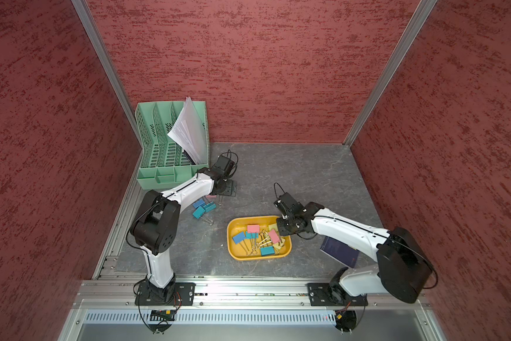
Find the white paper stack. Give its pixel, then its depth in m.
(189, 128), 0.950 m
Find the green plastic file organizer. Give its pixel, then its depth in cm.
(163, 159), 113.4 cm
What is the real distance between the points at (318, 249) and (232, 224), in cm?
36.0
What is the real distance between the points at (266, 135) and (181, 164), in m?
0.508
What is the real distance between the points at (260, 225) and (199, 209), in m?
0.280
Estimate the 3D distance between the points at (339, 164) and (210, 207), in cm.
72.8
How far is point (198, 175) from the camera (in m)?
0.661
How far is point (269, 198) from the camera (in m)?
1.003
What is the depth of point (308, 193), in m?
1.034
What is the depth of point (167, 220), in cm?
48.6
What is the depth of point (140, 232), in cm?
50.2
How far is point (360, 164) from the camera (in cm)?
115.1
